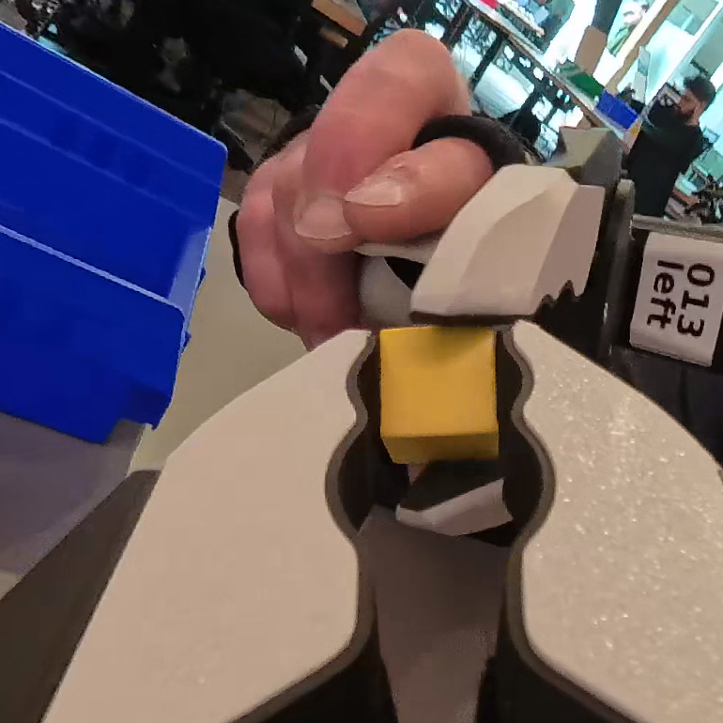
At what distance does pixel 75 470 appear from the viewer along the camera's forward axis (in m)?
0.379

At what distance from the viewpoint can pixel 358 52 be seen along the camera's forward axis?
202.1cm

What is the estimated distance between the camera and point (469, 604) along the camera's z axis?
44.4 cm

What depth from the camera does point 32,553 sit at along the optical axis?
0.332 m

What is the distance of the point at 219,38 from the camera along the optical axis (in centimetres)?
190.5

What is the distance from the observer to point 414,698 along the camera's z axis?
1.209ft
